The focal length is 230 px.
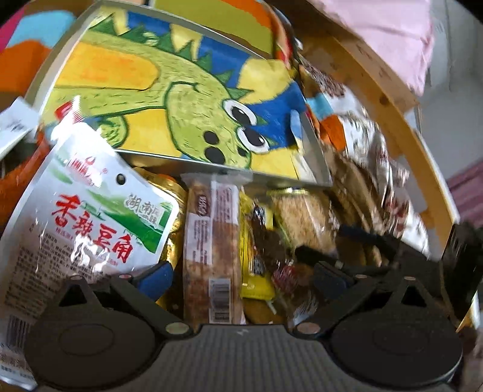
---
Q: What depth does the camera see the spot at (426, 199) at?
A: 379 millimeters
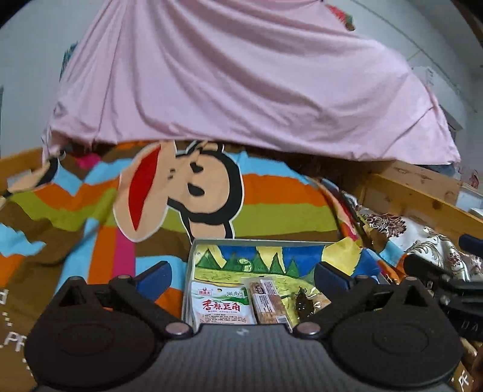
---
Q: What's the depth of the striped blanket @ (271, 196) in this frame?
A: 535 millimeters
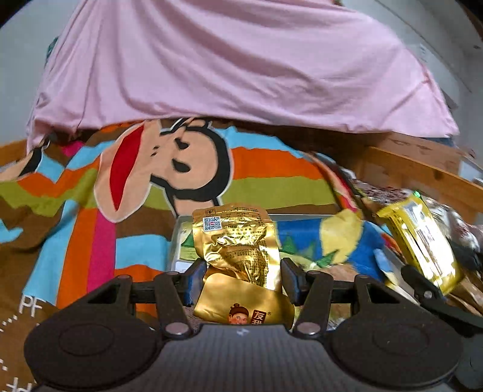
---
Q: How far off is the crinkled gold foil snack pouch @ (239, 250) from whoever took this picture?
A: 145 millimeters
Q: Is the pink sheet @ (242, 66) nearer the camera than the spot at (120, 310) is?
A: No
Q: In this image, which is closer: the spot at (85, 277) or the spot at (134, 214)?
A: The spot at (85, 277)
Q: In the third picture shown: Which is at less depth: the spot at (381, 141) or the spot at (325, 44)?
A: The spot at (325, 44)
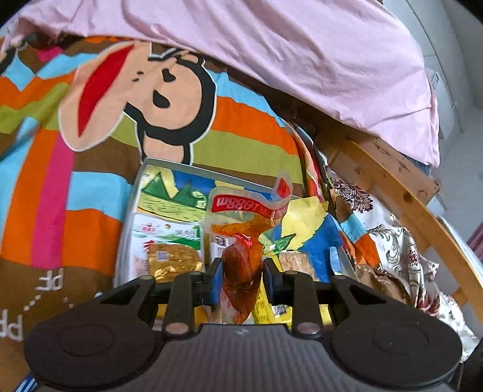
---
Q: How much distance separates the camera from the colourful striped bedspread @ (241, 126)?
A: 444 millimeters
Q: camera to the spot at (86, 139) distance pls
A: 247 millimeters
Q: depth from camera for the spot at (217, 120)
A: 416 millimeters
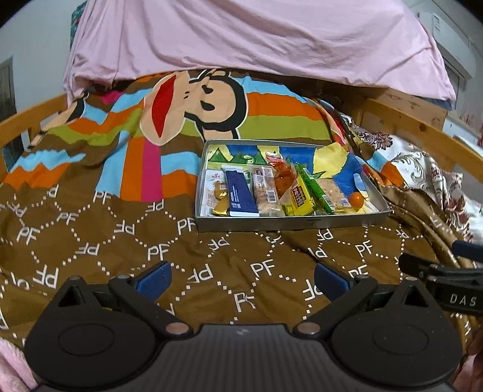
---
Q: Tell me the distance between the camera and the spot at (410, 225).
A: 336 millimeters
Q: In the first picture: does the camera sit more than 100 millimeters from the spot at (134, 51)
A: Yes
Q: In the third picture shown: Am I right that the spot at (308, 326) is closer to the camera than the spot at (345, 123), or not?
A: Yes
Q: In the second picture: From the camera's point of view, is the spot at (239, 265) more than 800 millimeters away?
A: No
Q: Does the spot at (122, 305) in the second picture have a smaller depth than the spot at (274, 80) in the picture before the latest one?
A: Yes
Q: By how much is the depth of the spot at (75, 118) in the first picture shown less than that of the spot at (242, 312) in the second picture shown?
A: 197 millimeters
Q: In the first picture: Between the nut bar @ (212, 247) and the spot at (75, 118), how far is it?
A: 124 millimeters
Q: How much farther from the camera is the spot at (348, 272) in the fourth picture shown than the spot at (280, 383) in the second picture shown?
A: 309 millimeters
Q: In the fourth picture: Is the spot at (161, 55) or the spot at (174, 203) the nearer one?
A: The spot at (174, 203)
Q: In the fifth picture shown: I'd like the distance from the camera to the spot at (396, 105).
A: 563 millimeters
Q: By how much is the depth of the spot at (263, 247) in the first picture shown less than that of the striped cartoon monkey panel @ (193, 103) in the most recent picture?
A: 331 millimeters
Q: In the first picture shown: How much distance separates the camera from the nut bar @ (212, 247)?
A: 146 millimeters
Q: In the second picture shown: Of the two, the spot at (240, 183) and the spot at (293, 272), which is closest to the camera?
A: The spot at (293, 272)
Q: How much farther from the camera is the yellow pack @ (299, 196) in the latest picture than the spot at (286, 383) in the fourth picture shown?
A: 324 millimeters
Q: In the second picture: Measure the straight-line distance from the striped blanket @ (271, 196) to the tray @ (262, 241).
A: 147 millimeters
